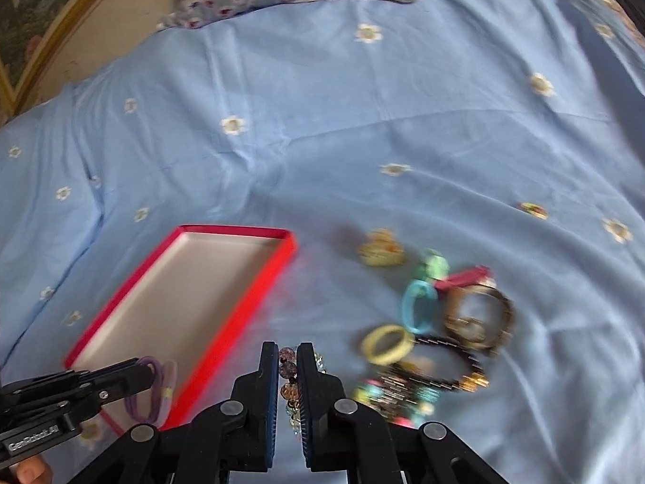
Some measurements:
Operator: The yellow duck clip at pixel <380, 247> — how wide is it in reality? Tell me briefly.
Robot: Close to 43 mm.
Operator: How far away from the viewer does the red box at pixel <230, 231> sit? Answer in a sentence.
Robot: I'd say 395 mm.
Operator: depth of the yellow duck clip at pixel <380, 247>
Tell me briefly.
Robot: About 268 mm from the camera.
